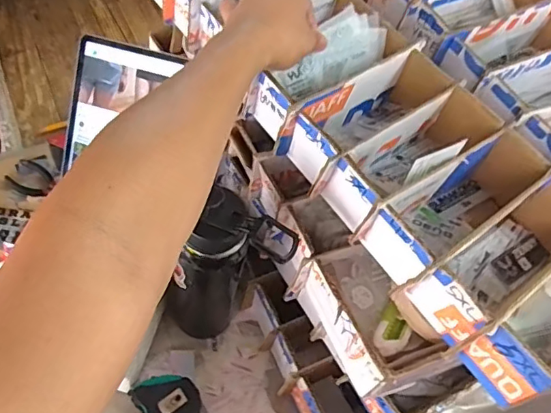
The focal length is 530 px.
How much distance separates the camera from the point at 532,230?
0.54 metres

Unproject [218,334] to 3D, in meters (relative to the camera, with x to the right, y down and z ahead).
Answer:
(-0.078, 0.175, 0.711)

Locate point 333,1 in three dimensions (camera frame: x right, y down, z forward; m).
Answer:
(0.063, -0.236, 0.633)

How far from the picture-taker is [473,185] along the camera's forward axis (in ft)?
1.91

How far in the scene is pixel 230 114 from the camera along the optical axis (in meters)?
0.40

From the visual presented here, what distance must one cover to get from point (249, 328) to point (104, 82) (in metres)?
0.37

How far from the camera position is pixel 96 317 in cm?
23.7

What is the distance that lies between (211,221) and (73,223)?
243 mm

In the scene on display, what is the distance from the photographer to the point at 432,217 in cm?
55.1

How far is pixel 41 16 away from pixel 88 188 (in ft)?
3.29

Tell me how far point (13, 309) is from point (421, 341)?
1.314ft

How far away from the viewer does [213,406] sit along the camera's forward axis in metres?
0.65

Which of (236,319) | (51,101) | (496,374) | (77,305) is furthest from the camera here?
(51,101)

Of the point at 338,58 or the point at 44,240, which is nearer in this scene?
the point at 44,240

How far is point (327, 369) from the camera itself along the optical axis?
0.63 metres

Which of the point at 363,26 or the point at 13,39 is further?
the point at 13,39

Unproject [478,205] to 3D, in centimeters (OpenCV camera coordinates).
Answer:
(19.6, 0.0, 56.4)

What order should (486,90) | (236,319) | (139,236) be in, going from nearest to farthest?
(139,236)
(486,90)
(236,319)

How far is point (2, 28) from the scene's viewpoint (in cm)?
106.6

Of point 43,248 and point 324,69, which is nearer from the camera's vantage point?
point 43,248

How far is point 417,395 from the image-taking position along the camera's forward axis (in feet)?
1.96

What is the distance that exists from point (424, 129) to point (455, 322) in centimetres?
22.5

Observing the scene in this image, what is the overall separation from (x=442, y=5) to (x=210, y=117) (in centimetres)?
43.8
